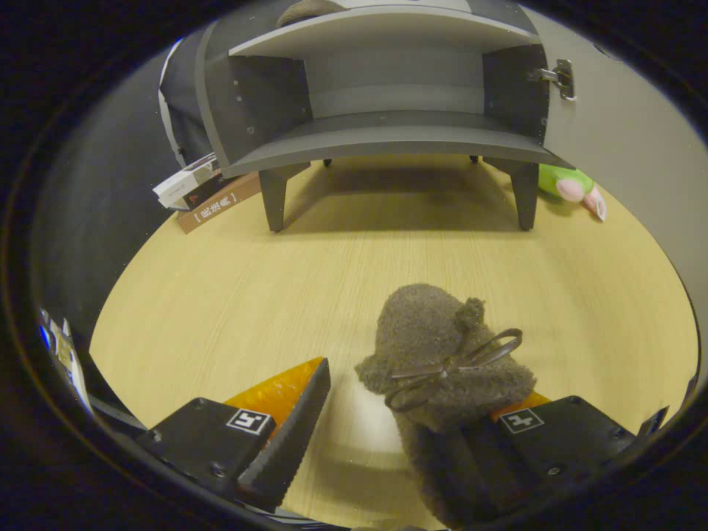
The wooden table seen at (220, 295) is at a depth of 25.4 cm.
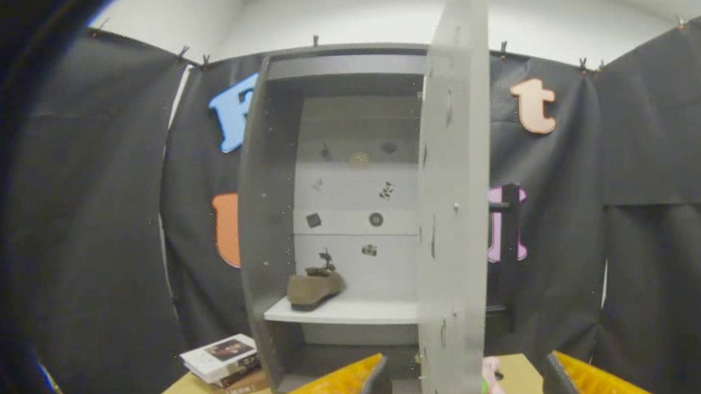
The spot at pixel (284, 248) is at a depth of 31.6 cm.
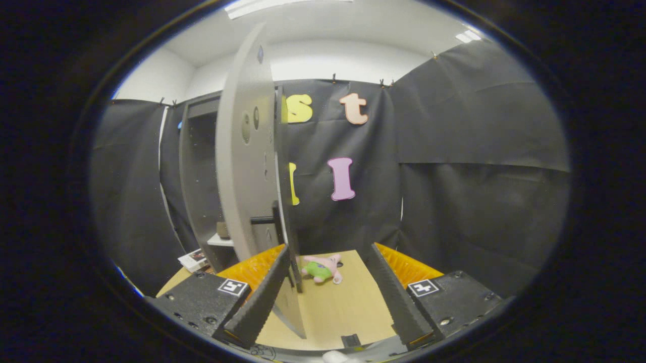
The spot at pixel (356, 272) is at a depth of 78.3 cm.
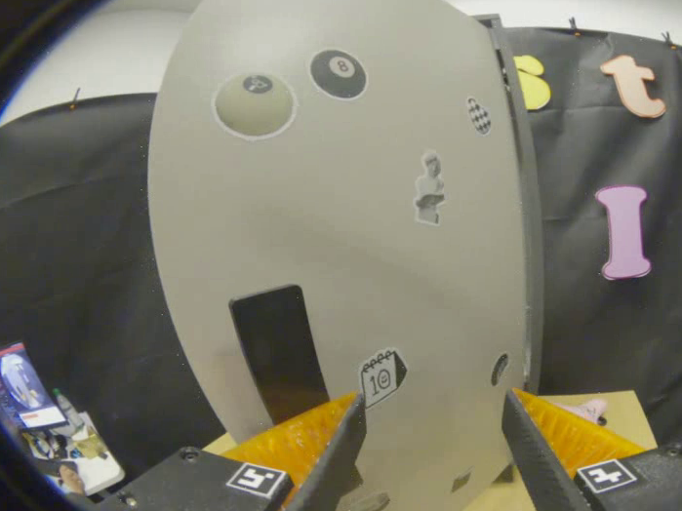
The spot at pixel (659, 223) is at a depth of 61.1 cm.
